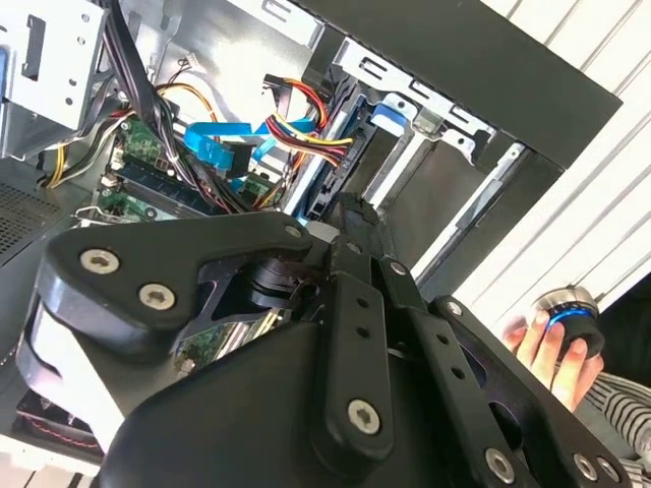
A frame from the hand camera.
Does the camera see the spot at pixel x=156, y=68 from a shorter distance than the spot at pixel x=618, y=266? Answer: yes
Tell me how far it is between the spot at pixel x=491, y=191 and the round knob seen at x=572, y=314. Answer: 30.2 cm
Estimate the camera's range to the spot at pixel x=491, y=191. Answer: 20.2 cm
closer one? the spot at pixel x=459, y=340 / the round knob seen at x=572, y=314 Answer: the spot at pixel x=459, y=340
